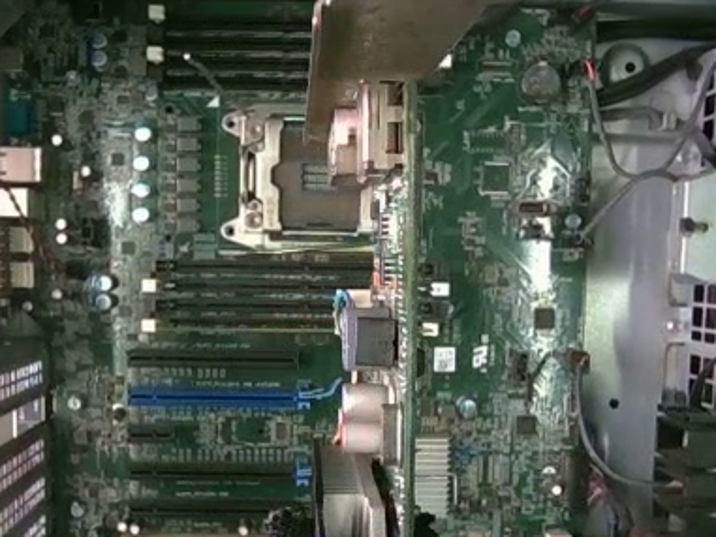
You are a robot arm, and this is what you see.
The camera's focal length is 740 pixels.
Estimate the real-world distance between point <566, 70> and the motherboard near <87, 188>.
roughly 259 mm
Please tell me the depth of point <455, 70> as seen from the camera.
Approximately 399 mm.
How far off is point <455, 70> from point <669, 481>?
Around 232 mm.
